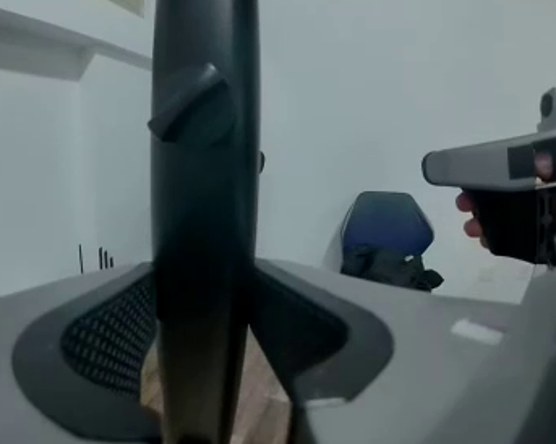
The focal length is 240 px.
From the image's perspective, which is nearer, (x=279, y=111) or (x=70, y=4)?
(x=70, y=4)

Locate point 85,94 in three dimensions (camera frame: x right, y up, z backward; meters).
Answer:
(-0.742, 0.465, -0.663)

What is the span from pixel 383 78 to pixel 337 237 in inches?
35.30

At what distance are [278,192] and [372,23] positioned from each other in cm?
107.8

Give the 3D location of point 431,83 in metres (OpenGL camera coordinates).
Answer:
(0.848, 0.644, -1.111)

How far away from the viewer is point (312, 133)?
1.31 metres

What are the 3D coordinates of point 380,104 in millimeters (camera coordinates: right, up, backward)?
(563, 573, -1195)

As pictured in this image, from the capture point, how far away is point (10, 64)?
36.1 cm

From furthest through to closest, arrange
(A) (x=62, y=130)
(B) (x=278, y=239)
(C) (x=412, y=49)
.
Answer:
(B) (x=278, y=239)
(C) (x=412, y=49)
(A) (x=62, y=130)

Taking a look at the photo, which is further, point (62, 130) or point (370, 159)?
point (370, 159)

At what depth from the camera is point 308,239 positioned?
4.986 feet

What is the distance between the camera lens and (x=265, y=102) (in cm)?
128.5

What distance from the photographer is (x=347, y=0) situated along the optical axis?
1005 millimetres

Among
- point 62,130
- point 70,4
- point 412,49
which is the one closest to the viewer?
point 70,4

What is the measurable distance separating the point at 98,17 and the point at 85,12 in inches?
2.57

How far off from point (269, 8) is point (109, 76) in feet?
3.32

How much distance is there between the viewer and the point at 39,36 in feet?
1.35

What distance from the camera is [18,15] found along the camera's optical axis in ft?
0.86

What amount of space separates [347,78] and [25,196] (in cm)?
156.5

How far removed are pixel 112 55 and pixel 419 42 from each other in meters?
1.53

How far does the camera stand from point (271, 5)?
3.502 feet

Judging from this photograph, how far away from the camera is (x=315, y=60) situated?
3.809ft

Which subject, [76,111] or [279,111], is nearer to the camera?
[76,111]
